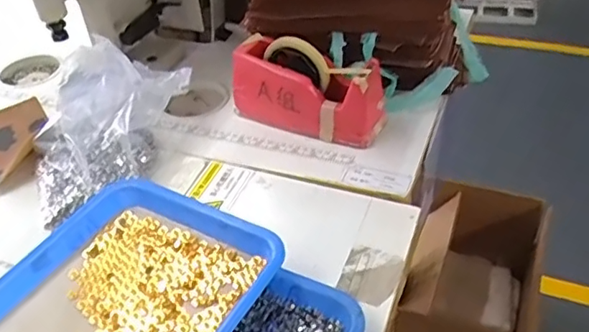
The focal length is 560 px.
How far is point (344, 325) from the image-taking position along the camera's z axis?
50.6 cm

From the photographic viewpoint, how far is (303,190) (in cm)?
66.2

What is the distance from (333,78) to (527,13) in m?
2.08

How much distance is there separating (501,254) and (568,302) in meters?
0.22

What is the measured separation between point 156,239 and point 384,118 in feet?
1.04

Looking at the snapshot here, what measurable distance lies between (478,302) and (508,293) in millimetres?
79

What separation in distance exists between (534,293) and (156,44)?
1.00 metres

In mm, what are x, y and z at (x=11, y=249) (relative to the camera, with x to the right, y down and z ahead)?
(-309, 91, 613)

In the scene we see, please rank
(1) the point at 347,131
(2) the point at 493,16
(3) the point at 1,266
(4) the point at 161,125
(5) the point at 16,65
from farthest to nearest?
(2) the point at 493,16, (5) the point at 16,65, (4) the point at 161,125, (1) the point at 347,131, (3) the point at 1,266

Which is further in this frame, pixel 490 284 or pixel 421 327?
pixel 490 284

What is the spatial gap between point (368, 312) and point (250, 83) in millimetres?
338

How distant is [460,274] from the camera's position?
1.25 metres

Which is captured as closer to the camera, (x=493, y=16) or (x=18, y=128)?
(x=18, y=128)

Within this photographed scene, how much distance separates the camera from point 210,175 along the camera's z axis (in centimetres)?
68.5

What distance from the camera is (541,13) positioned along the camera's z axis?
261.4cm

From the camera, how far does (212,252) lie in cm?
55.6

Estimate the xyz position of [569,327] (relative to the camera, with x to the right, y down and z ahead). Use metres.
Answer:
(0.638, 0.375, 1.305)

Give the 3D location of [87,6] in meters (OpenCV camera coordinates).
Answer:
(-0.293, -0.225, 0.794)

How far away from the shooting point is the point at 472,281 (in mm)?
1239

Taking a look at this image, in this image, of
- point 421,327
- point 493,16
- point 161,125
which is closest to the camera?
point 161,125

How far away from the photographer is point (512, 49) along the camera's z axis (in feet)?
7.46

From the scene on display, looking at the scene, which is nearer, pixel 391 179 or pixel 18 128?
pixel 391 179

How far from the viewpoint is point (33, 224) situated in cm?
62.9
